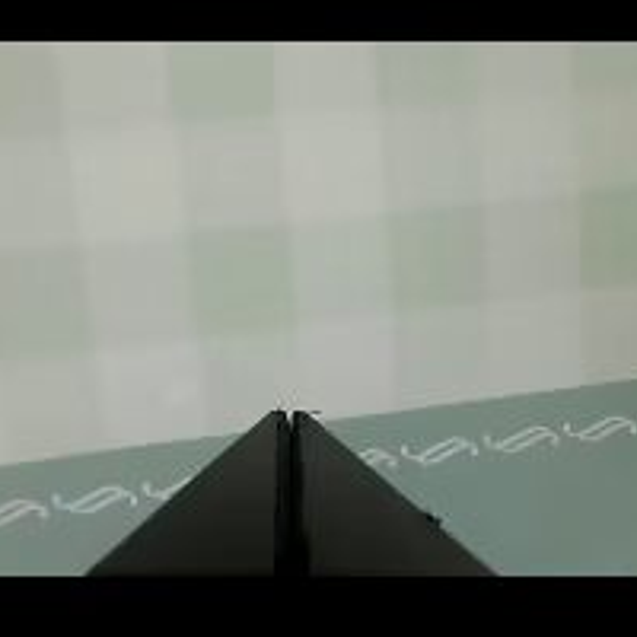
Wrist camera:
Question: How far away does point (x=151, y=339) sit from the point where this was shot?
Answer: 29.5 centimetres.

Question: Give me the range from the camera to point (x=635, y=78).
Answer: 30.2 centimetres.

Question: What is the depth value of point (x=543, y=428)?
Answer: 32.5 centimetres.

